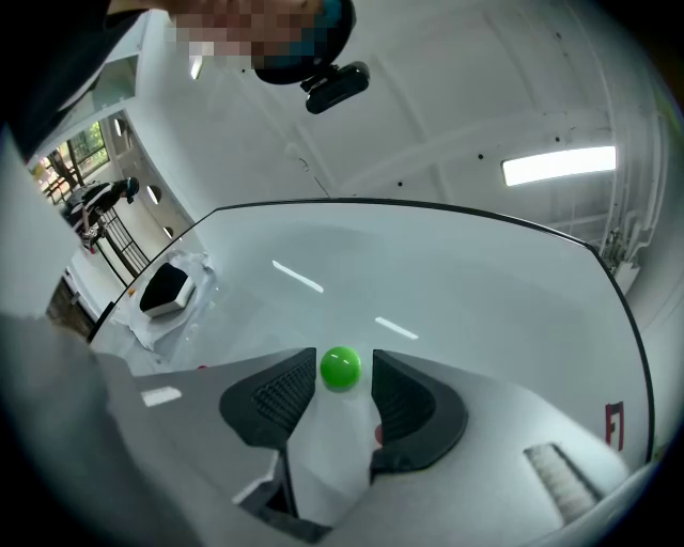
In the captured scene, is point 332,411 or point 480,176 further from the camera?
point 480,176

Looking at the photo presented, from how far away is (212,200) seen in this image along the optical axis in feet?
7.239

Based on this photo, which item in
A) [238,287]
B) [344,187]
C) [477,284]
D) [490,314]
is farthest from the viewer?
[344,187]

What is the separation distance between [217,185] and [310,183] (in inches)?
65.75

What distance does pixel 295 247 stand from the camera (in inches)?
9.37

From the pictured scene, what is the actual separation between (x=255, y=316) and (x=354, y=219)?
21.1cm

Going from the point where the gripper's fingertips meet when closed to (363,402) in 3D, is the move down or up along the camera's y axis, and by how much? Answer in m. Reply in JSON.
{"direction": "down", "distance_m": 0.037}

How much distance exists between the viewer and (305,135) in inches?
75.54

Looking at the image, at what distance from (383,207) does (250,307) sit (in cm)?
27.0

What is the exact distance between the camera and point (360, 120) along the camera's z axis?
1591 mm

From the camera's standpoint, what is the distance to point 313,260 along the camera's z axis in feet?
0.683

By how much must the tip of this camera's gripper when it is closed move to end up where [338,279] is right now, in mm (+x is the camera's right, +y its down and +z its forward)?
(0, -43, 71)

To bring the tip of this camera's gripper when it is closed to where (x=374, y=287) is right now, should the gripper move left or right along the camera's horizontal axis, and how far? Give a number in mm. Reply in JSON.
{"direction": "right", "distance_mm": 38}

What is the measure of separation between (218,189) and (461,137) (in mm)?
3532

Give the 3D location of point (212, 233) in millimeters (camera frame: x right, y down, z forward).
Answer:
(-365, -103, 369)

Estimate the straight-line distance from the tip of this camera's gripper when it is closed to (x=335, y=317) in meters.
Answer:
0.039

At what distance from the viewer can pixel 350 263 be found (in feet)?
0.633

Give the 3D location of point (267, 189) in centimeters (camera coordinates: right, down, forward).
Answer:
(-114.5, -121.6, 214.0)

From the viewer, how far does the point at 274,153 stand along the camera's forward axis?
1719 mm

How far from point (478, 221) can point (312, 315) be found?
293 mm

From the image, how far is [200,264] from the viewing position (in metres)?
0.243

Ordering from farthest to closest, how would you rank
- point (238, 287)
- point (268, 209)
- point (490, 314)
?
1. point (268, 209)
2. point (238, 287)
3. point (490, 314)

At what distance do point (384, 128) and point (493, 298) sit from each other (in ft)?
7.628

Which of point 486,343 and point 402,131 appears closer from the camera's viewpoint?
point 486,343

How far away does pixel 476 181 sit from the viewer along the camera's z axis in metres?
1.535

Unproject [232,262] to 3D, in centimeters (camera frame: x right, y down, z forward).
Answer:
(-18.8, -1.4, 24.0)

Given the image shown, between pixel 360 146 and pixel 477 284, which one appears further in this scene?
pixel 360 146
